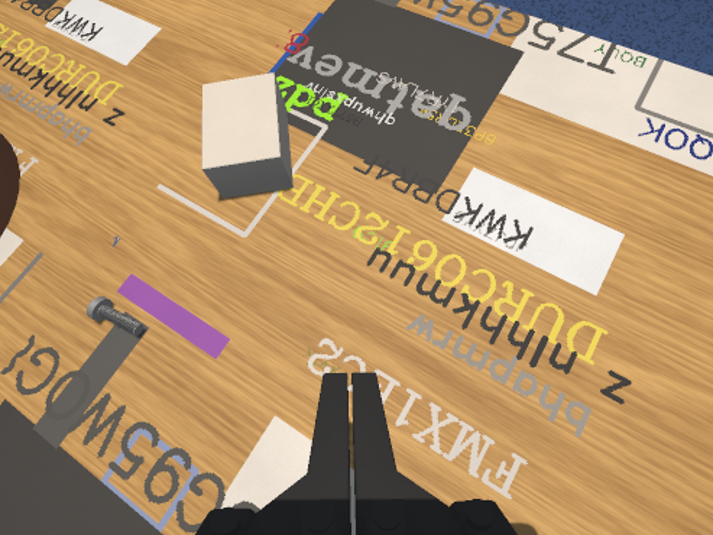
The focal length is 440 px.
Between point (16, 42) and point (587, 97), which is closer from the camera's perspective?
point (587, 97)

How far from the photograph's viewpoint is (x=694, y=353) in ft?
0.505

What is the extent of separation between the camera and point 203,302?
0.176 meters

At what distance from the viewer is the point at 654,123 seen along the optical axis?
0.188 meters

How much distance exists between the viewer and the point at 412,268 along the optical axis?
0.571 ft

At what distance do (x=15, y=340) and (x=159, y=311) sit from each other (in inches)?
2.38

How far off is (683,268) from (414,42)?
154mm

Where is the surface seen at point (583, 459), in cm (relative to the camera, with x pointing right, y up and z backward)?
(7.5, -6.3, -14.5)

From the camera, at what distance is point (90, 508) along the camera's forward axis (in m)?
0.153

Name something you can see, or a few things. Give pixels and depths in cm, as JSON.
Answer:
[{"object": "bolt", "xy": [112, 315], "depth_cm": 17.0}, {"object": "block", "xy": [246, 136], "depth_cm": 17.5}]

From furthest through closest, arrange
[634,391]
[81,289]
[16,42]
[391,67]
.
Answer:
[16,42], [391,67], [81,289], [634,391]

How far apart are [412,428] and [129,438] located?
0.103 m

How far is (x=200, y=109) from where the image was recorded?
0.696 feet

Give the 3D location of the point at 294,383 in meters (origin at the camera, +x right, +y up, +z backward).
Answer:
(-0.023, -0.043, -0.162)

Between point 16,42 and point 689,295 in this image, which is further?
point 16,42

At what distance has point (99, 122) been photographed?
0.215m

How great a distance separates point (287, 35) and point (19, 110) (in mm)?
142

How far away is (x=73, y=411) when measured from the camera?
16.5cm
